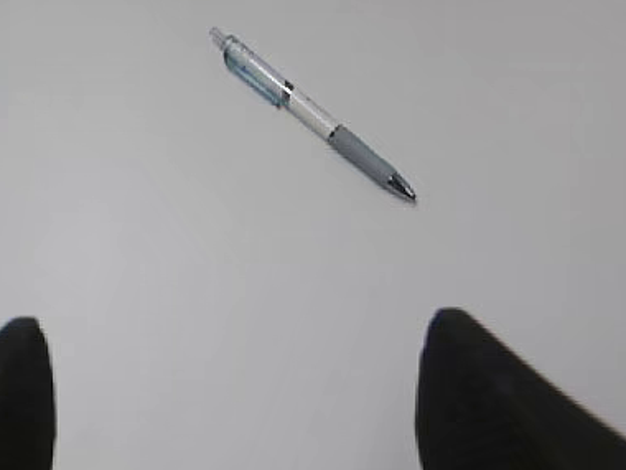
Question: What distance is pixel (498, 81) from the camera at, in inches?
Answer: 17.9

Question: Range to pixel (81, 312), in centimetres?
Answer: 39.2

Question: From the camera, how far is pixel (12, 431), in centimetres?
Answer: 9.7

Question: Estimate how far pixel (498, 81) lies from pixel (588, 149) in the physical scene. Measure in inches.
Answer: 2.4

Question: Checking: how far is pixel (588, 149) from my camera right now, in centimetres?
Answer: 44.5

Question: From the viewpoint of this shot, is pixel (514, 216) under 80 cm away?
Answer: yep

